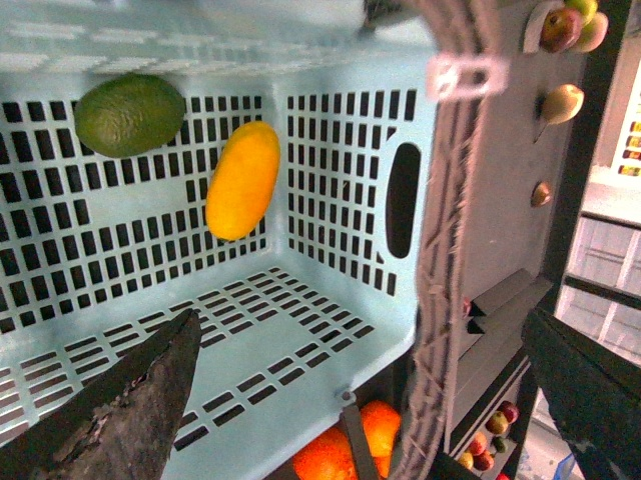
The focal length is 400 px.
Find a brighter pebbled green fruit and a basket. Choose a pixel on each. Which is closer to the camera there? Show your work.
Brighter pebbled green fruit: at (130, 115), depth ≈ 27.7 cm
Basket: at (303, 304), depth ≈ 40.9 cm
Depths: 27.7 < 40.9
Closer: brighter pebbled green fruit
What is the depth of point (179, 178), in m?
0.359
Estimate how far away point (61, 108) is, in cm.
28.1
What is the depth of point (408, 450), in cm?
15.9
